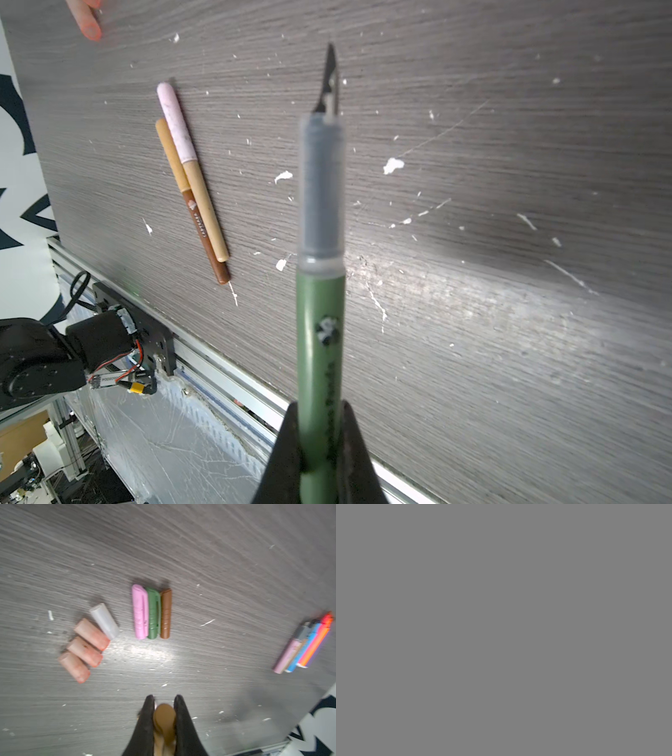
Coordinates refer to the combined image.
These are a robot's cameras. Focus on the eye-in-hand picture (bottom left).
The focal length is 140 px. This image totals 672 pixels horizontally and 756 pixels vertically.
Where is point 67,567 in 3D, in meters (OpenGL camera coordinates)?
(-0.092, 0.053, -0.122)

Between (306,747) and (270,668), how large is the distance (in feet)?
1.93

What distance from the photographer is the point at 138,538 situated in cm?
13.1

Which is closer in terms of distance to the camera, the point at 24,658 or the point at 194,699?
the point at 24,658

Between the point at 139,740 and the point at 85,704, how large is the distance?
177 mm

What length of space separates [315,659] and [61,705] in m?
0.57

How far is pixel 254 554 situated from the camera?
18.5 cm

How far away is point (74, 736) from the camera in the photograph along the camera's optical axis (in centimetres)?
21.5

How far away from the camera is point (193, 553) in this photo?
157 mm

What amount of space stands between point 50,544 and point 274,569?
27.0 cm

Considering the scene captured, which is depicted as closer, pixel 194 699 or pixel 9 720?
pixel 9 720

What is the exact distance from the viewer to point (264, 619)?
24.7 centimetres

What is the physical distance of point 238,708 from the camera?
1.188 ft

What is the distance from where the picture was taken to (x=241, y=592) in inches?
8.05

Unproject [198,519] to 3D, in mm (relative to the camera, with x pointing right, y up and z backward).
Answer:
(31, 107, -143)

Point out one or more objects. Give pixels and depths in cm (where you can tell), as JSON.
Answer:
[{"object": "brown cap", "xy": [166, 614], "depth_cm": 16.4}, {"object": "clear cap", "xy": [104, 621]}, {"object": "green cap", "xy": [153, 613], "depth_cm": 15.7}, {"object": "pink cap", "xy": [140, 611], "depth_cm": 15.1}, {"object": "table", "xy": [21, 569], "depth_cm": 11.1}, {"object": "tan cap", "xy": [165, 715], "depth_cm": 7.5}]

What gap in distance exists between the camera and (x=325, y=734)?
0.59 m

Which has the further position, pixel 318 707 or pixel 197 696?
pixel 318 707
